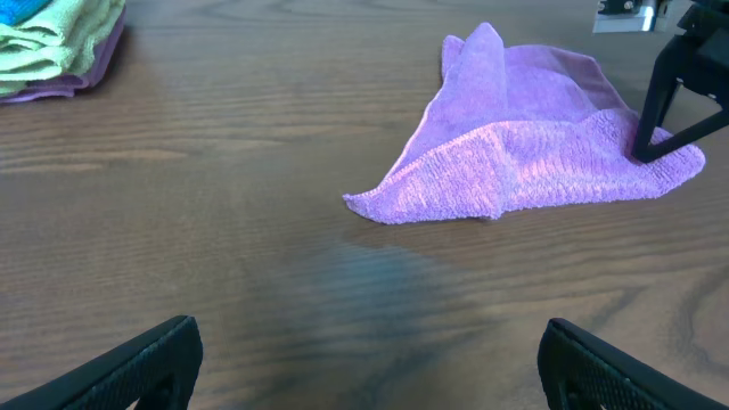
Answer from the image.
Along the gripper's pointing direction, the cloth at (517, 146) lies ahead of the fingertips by 179 millimetres.
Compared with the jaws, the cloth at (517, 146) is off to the right.
